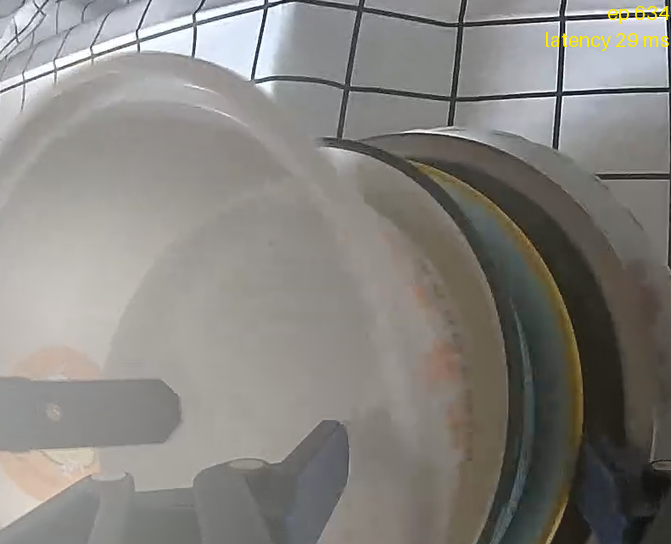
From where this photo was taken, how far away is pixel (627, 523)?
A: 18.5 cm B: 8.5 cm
B

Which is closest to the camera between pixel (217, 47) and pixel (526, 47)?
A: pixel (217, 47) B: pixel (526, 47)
B

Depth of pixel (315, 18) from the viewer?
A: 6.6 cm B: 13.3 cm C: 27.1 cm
C

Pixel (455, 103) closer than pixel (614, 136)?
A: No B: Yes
A

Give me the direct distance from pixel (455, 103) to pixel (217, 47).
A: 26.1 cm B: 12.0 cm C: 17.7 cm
B

